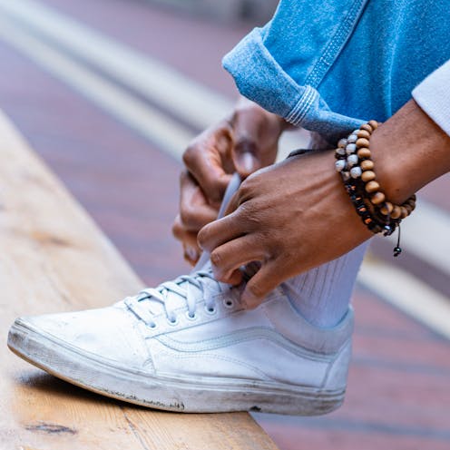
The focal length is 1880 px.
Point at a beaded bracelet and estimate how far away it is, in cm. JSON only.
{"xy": [368, 185], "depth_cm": 142.8}
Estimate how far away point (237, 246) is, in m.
1.49
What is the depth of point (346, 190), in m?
1.44
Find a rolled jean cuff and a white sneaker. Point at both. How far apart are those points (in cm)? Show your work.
Rolled jean cuff: pixel (282, 90), depth ≈ 146.0 cm
White sneaker: pixel (194, 350), depth ≈ 154.1 cm
Gap in the image plane ≈ 21.7 cm
Depth gap = 154.1 - 146.0 = 8.1 cm
Straight-line distance = √(gap in the image plane² + depth gap²) = √(21.7² + 8.1²) = 23.2 cm
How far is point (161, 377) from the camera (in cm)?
150.2
